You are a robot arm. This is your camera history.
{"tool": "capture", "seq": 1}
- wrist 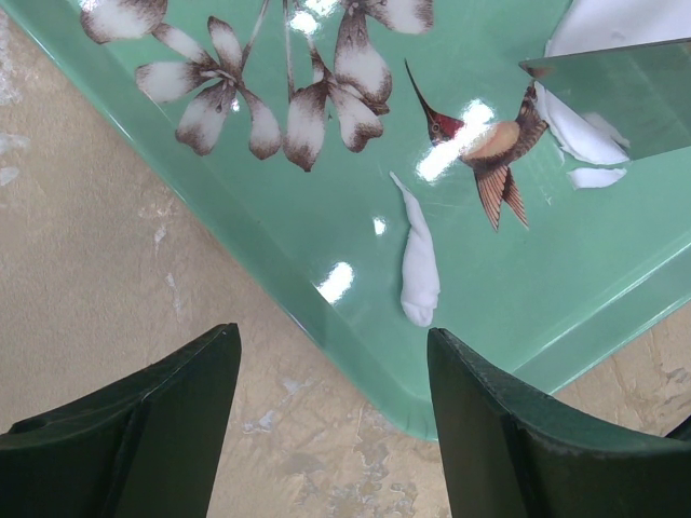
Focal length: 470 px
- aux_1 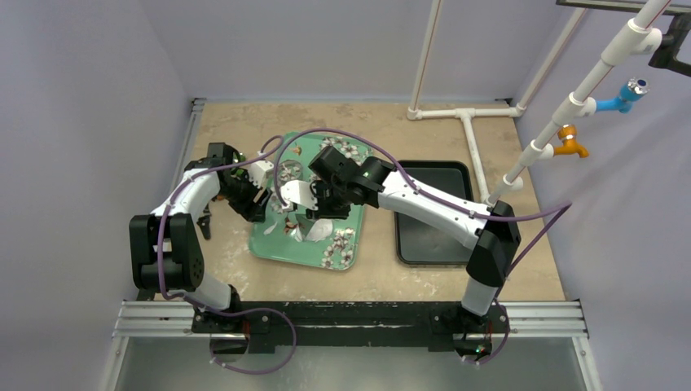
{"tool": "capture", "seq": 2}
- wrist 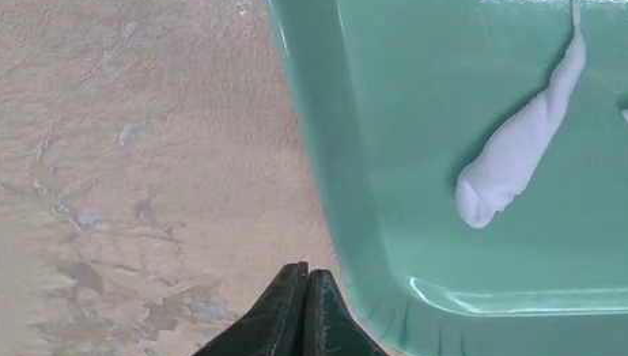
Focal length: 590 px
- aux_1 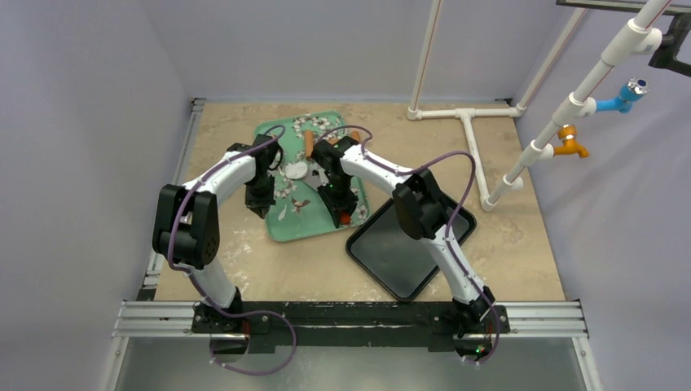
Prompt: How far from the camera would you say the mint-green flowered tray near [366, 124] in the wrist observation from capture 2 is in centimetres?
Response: Approximately 15.6 centimeters.

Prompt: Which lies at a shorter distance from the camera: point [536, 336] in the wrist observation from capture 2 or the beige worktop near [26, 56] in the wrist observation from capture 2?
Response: The beige worktop near [26, 56] in the wrist observation from capture 2.

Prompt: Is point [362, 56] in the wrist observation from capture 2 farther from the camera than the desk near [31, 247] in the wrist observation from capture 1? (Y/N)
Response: N.

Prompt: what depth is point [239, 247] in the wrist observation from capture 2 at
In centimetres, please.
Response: Approximately 20.4 centimeters.

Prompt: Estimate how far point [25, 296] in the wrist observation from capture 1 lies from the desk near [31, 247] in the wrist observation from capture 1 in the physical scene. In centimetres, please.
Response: Approximately 2.0 centimeters.

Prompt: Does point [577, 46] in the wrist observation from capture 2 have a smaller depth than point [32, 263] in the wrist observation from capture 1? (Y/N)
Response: Y.

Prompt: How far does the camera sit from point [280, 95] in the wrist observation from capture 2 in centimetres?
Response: Approximately 15.8 centimeters.

